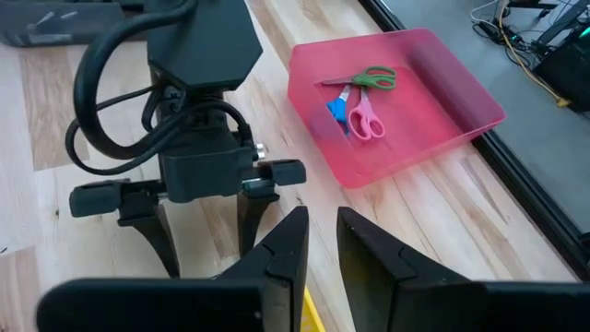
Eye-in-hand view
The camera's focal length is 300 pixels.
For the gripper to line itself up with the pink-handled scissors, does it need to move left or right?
right
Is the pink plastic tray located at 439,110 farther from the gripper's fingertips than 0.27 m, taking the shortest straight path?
yes
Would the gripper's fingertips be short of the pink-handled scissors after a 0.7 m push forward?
no
